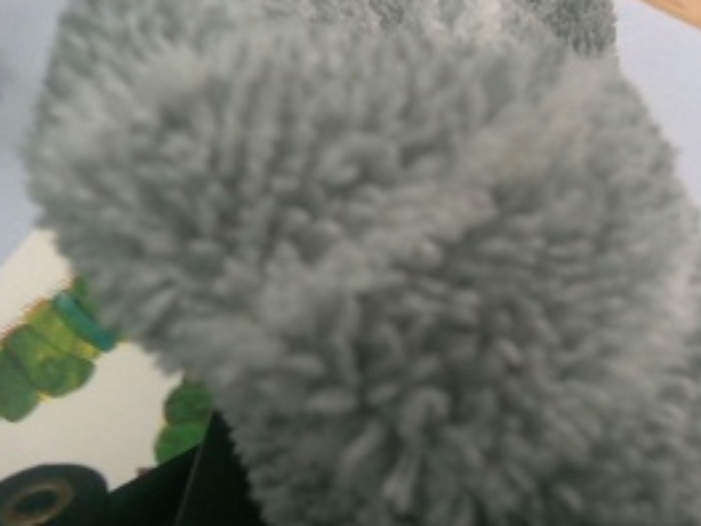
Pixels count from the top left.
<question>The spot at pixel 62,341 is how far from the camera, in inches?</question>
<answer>That's 9.1 inches.</answer>
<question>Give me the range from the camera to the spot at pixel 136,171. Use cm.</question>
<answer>I'd say 5.2 centimetres.</answer>
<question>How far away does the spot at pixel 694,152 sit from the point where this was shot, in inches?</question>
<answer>Approximately 10.9 inches.</answer>
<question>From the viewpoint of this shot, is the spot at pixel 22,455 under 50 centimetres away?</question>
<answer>yes</answer>
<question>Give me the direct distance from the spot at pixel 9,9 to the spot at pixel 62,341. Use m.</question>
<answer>About 0.275 metres, straight-line.</answer>
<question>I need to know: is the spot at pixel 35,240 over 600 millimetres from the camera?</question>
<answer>no</answer>
